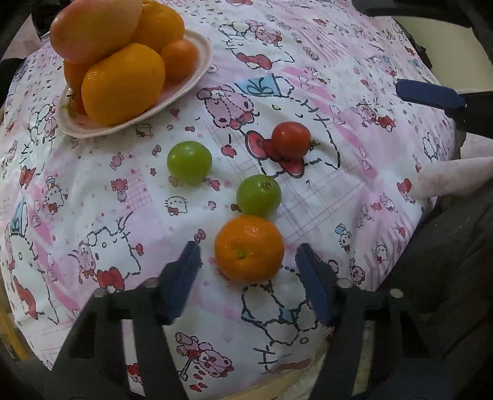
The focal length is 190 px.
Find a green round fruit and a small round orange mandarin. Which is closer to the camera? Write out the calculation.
Green round fruit: pixel (259, 195), depth ≈ 12.7 cm
Small round orange mandarin: pixel (249, 249), depth ≈ 10.3 cm
Depths: 10.3 < 12.7
Closer to the camera: small round orange mandarin
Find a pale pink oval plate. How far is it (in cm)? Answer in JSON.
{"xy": [197, 77], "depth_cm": 14.6}
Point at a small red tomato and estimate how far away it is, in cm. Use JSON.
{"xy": [291, 140], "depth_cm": 14.6}
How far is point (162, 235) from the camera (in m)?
0.127
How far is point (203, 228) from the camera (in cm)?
13.5
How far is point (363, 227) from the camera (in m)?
0.152
